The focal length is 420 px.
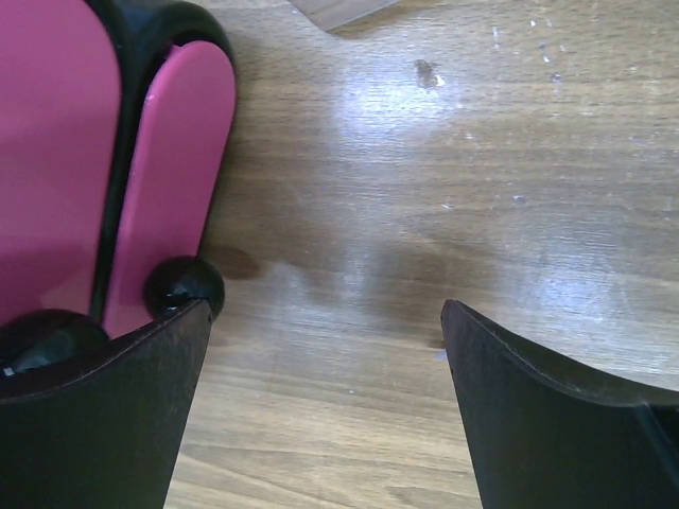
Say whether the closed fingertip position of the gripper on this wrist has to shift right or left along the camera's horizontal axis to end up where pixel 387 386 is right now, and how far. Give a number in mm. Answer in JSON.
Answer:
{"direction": "right", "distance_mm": 27}

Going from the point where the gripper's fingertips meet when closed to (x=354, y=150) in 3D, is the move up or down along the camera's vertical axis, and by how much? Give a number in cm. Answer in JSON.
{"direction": "up", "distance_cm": 6.3}

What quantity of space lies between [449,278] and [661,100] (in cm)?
9.5

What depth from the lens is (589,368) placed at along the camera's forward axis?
87 millimetres

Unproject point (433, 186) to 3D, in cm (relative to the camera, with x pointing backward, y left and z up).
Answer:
(-16.4, -3.6, 2.9)

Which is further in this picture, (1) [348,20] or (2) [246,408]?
(2) [246,408]

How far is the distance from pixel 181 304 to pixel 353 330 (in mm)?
75

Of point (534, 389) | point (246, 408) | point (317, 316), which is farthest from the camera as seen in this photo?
point (246, 408)

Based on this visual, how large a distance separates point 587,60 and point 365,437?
0.596 ft

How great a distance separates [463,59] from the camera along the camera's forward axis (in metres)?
0.15

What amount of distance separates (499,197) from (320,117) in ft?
0.25

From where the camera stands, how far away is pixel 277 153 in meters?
0.17

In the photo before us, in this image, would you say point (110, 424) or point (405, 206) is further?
point (405, 206)

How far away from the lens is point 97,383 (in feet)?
0.27

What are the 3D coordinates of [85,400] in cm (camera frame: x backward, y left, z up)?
(-7.9, 5.0, -2.7)

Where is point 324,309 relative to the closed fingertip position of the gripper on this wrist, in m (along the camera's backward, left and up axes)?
(-0.040, 0.002, -0.004)

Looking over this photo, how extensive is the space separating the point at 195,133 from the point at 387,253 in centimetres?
8.8

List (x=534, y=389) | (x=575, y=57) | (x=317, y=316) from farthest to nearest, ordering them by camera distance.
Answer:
(x=317, y=316)
(x=575, y=57)
(x=534, y=389)

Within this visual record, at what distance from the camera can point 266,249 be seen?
0.19 m

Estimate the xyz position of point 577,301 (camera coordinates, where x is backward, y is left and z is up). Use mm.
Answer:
(-162, -93, -17)

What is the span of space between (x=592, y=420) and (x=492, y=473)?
0.05m

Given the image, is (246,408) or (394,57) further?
(246,408)

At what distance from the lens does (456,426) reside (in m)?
0.19

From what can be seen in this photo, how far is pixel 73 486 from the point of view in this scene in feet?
0.25

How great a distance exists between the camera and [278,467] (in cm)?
22.0

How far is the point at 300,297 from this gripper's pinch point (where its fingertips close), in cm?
4.3

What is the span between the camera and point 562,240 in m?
0.16
